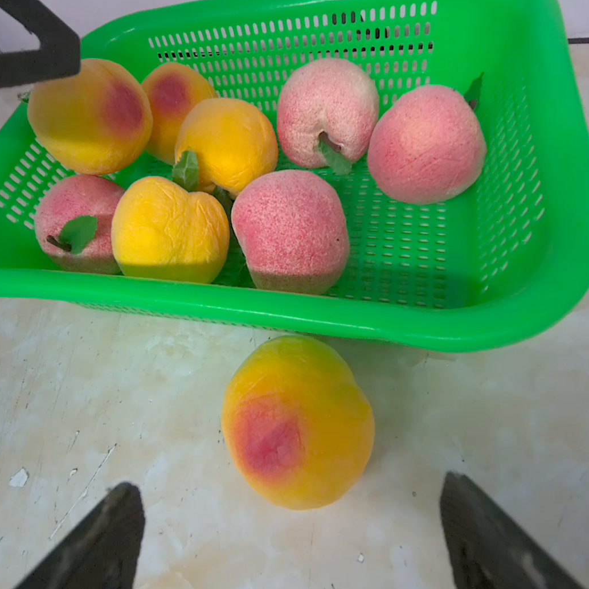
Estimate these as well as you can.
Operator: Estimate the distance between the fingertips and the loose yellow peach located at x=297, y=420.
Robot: Roughly 74 millimeters.
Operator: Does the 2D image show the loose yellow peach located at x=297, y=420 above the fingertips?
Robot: Yes.
